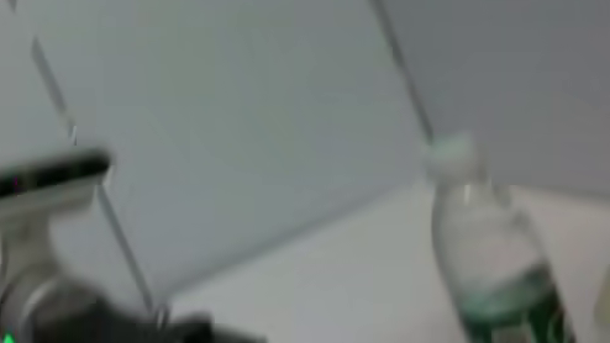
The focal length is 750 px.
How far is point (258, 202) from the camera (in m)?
0.90
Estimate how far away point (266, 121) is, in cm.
89.8
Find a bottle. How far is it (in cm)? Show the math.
Location: (493, 285)
Endpoints: (445, 284), (542, 247)
Size in pixels = √((542 − 445)² + (284 − 247)²) = 104 px
Actual size ≈ 5.7 cm
Depth = focal length × actual size / size in pixels = 750 × 5.7 / 104 = 41.1 cm
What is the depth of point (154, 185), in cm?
87.0
